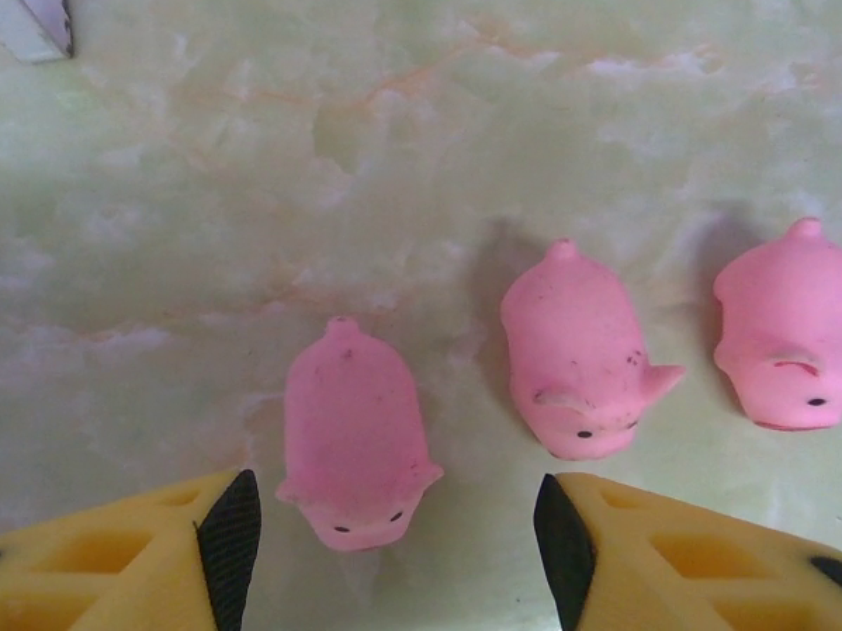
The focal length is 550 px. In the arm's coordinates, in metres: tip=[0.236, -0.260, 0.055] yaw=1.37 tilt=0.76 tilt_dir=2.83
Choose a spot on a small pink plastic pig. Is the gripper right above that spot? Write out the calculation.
Small pink plastic pig: at (360, 468)
Going straight down, the gripper lands at: (391, 461)
Offset right in the picture ≈ -0.007 m
Offset up in the picture ≈ -0.001 m
Picture right, in the arm's axes = (cos(yaw), sin(yaw)) = (cos(1.37), sin(1.37)) = (0.199, 0.980)
Picture up, in the arm's axes = (-sin(yaw), cos(yaw)) = (-0.980, 0.199)
Move = offset right × picture right + offset up × picture up = -0.007 × (0.199, 0.980) + (-0.001) × (-0.980, 0.199) = (0.000, -0.007) m
Target = tip + move = (0.236, -0.260) + (0.000, -0.007) = (0.236, -0.267) m
Length of the move = √(0.000² + (-0.007)²) = 0.007 m
Lined up (within 0.02 m)? 0.007 < 0.02, so yes
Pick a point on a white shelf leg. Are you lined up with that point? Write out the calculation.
White shelf leg: at (30, 20)
Going straight down, the gripper lands at: (391, 461)
Offset right in the picture ≈ -0.088 m
Offset up in the picture ≈ 0.098 m
Picture right, in the arm's axes = (cos(yaw), sin(yaw)) = (cos(1.37), sin(1.37)) = (0.199, 0.980)
Picture up, in the arm's axes = (-sin(yaw), cos(yaw)) = (-0.980, 0.199)
Move = offset right × picture right + offset up × picture up = -0.088 × (0.199, 0.980) + 0.098 × (-0.980, 0.199) = (-0.114, -0.067) m
Target = tip + move = (0.236, -0.260) + (-0.114, -0.067) = (0.122, -0.327) m
Length of the move = √((-0.114)² + (-0.067)²) = 0.132 m
Lined up (within 0.02 m)? 0.132 ≥ 0.02, so no
